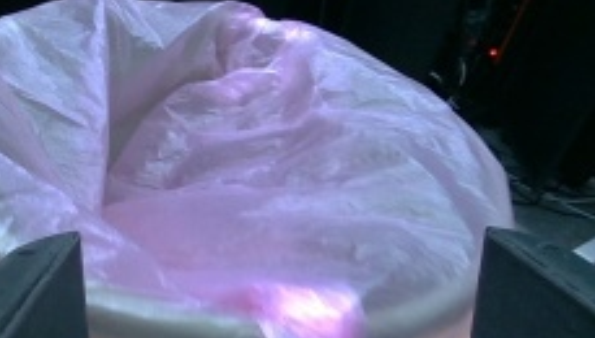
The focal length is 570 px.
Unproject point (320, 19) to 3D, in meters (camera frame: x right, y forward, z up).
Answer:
(0.061, 1.672, 0.421)

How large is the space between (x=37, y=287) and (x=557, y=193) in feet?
6.882

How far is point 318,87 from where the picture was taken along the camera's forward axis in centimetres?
27.0

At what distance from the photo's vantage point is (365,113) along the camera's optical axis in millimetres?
244

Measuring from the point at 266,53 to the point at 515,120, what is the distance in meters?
1.834

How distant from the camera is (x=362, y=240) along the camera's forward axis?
0.175 meters

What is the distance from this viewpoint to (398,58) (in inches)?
67.94

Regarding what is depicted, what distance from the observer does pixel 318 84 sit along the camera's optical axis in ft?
0.892

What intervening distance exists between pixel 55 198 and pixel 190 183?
88mm

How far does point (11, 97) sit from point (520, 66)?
1.984 m

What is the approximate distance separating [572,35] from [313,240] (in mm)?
1782

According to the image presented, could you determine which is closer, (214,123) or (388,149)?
(388,149)

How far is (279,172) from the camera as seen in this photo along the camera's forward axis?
22.9 centimetres

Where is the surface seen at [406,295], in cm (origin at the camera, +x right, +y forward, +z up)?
(3.0, 15.9, -3.5)

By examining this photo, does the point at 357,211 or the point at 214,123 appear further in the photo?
the point at 214,123

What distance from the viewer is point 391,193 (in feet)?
0.642

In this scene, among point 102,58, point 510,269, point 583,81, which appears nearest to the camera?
point 510,269

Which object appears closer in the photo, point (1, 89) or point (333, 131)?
point (1, 89)

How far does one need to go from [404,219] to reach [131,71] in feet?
0.480

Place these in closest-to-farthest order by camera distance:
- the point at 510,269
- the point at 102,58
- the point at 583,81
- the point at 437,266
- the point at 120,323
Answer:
the point at 510,269 → the point at 120,323 → the point at 437,266 → the point at 102,58 → the point at 583,81

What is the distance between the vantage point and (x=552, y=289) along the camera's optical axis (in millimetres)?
83

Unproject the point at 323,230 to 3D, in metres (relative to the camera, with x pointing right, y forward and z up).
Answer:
(0.008, 0.181, -0.020)

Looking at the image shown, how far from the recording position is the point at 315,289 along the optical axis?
150mm
